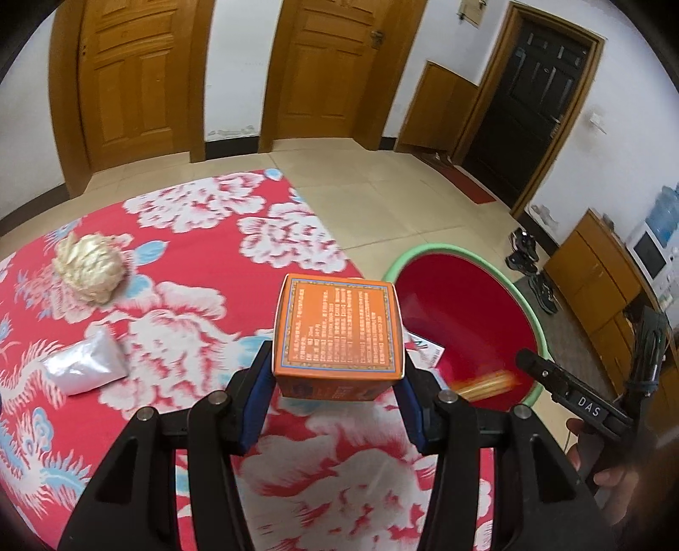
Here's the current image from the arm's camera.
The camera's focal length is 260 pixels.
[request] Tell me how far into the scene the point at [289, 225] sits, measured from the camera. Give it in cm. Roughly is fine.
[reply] 27cm
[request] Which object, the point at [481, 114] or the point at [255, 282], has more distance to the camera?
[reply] the point at [481, 114]
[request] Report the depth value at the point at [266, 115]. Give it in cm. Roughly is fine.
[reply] 133cm
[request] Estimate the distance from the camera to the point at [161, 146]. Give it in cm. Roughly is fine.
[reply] 126cm
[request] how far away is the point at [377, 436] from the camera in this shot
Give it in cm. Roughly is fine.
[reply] 15cm
